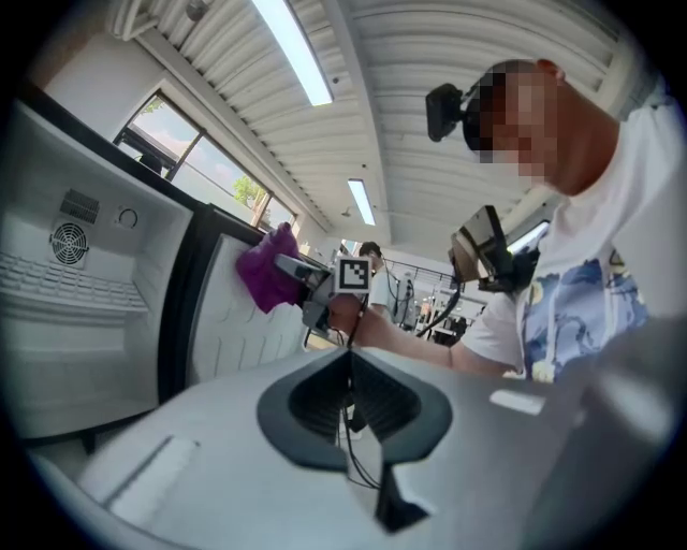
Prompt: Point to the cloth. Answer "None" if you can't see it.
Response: column 263, row 274

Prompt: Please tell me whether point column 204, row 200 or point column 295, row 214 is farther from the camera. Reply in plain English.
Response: Of point column 204, row 200 and point column 295, row 214, the one with the larger depth is point column 295, row 214.

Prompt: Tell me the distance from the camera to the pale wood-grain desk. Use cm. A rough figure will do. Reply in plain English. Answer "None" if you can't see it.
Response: None

